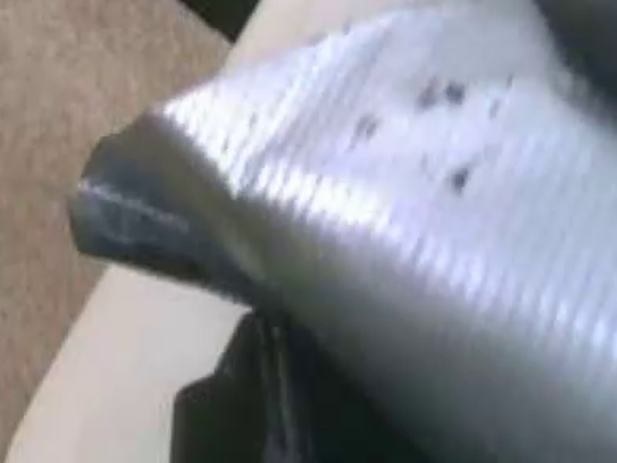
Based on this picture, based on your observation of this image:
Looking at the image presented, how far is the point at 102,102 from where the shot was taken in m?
0.436

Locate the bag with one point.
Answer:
[563, 305]

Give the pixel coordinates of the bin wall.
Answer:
[89, 432]

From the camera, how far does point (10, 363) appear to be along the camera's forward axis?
0.330 metres

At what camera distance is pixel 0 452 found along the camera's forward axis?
30.9cm

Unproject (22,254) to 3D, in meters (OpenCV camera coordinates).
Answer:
(-0.136, 0.008, 0.357)

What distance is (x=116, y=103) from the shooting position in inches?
17.47

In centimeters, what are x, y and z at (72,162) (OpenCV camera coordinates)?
(-12.6, -2.7, 40.2)

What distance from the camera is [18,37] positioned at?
409 mm

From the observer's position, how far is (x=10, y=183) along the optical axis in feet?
1.212

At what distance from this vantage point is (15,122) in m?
0.385

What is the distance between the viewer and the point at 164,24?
1.639 ft
